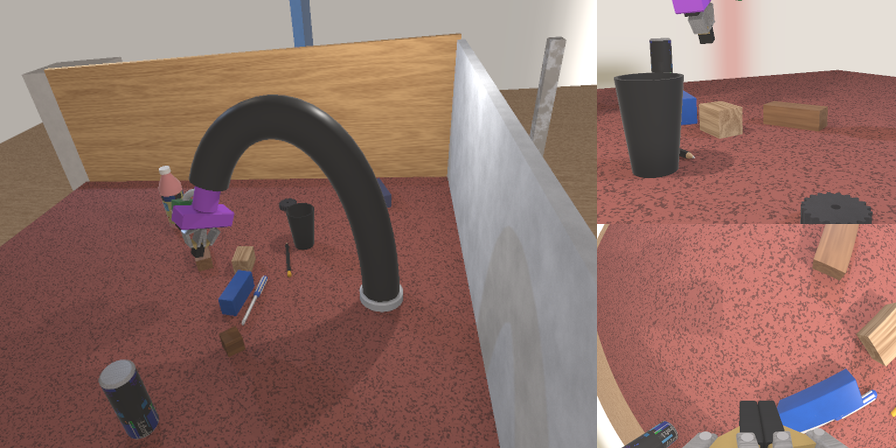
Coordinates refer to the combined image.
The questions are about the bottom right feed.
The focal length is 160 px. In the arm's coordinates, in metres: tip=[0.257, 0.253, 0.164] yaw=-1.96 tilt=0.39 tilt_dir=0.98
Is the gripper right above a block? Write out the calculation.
Block: at (820, 402)
Going straight down, the gripper lands at: (784, 363)
Gap right in the image ≈ 0.048 m
Gap up in the image ≈ -0.028 m
Image right, in the arm's axes = (cos(yaw), sin(yaw)) = (cos(-1.96), sin(-1.96)) = (-0.379, -0.925)
Image up, in the arm's axes = (-sin(yaw), cos(yaw)) = (0.925, -0.379)
Move = gap right * image right + gap up * image up = 0.048 * (-0.379, -0.925) + (-0.028) * (0.925, -0.379) = (-0.044, -0.034) m
Goal = tip + move = (0.257, 0.253) + (-0.044, -0.034) = (0.213, 0.219) m
Length of the move = sqrt((-0.044)^2 + (-0.034)^2) = 0.056 m
Lined up (within 0.02 m)? 0.056 >= 0.02, so no
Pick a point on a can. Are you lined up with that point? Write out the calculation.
Can: at (648, 445)
Going straight down, the gripper lands at: (784, 363)
Gap right in the image ≈ -0.211 m
Gap up in the image ≈ -0.170 m
Image right, in the arm's axes = (cos(yaw), sin(yaw)) = (cos(-1.96), sin(-1.96)) = (-0.379, -0.925)
Image up, in the arm's axes = (-sin(yaw), cos(yaw)) = (0.925, -0.379)
Move = gap right * image right + gap up * image up = -0.211 * (-0.379, -0.925) + (-0.170) * (0.925, -0.379) = (-0.077, 0.260) m
Goal = tip + move = (0.257, 0.253) + (-0.077, 0.260) = (0.180, 0.513) m
Length of the move = sqrt((-0.077)^2 + 0.260^2) = 0.271 m
Lined up (within 0.02 m)? 0.271 >= 0.02, so no
